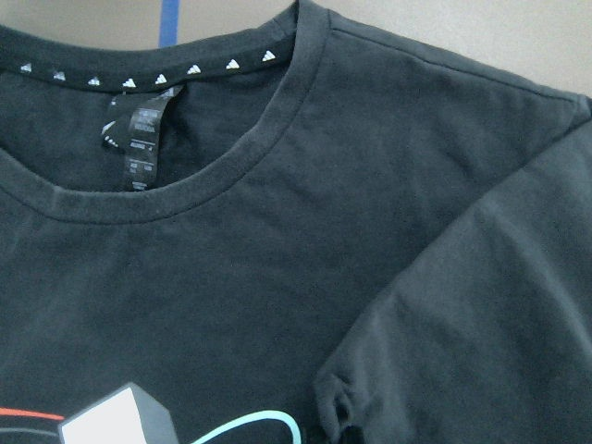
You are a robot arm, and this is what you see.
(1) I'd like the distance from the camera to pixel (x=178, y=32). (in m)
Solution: 0.237m.
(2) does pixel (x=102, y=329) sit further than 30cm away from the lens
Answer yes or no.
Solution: No
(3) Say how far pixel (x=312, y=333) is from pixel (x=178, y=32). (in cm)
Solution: roughly 17.7cm
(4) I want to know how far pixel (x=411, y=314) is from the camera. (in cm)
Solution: That's 18.7cm.
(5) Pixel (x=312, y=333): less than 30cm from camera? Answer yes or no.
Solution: Yes
